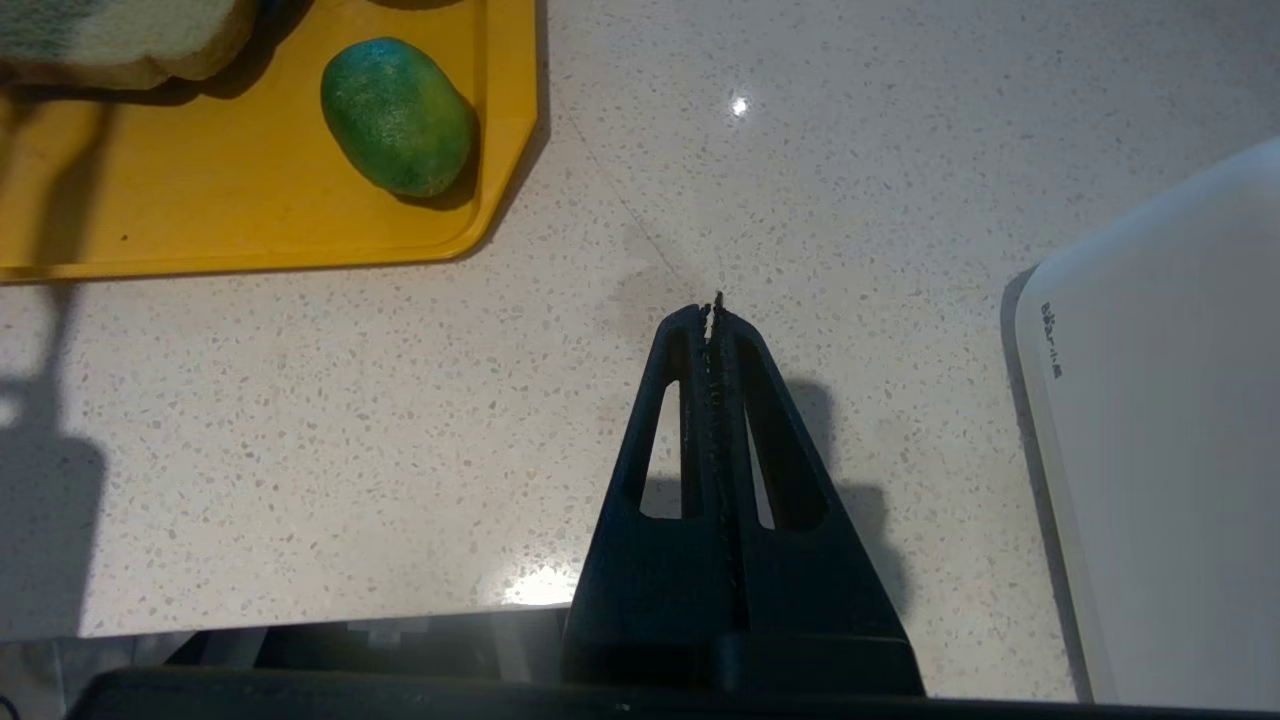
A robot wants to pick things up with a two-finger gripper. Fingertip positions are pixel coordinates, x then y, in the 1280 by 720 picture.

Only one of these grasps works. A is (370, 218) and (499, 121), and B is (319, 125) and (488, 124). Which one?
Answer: B

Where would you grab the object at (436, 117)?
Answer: [[326, 168], [482, 92]]

